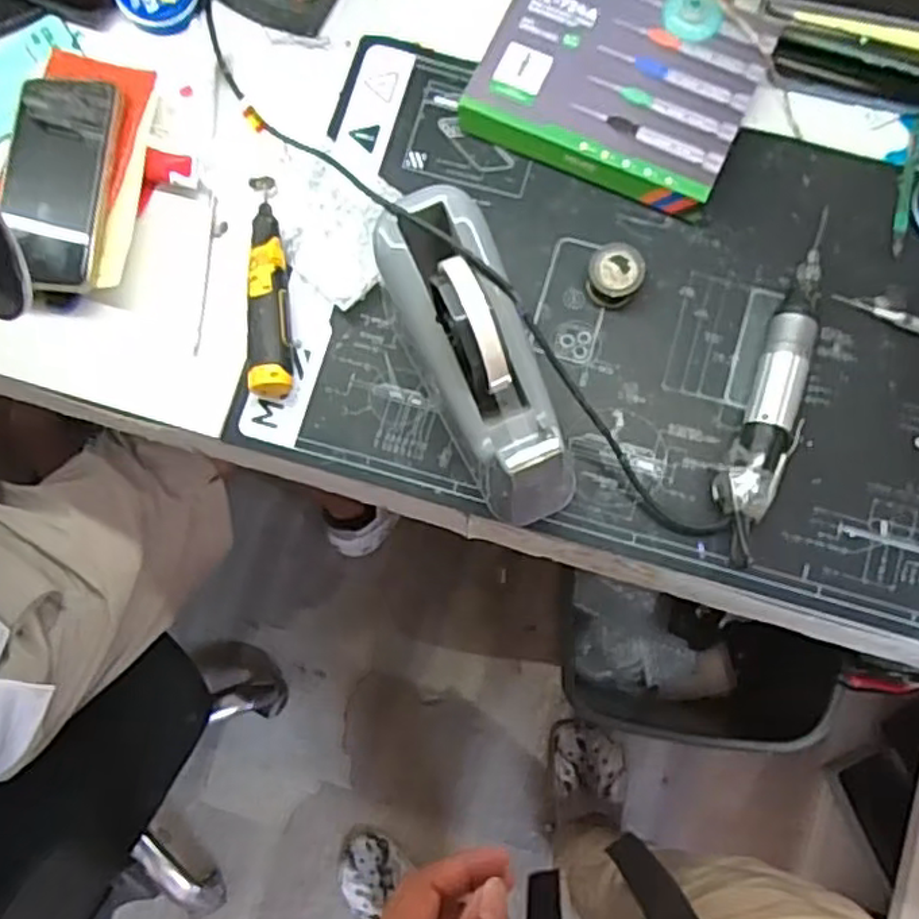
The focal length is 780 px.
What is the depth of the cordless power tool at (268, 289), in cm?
56.0
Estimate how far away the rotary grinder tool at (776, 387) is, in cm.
54.1
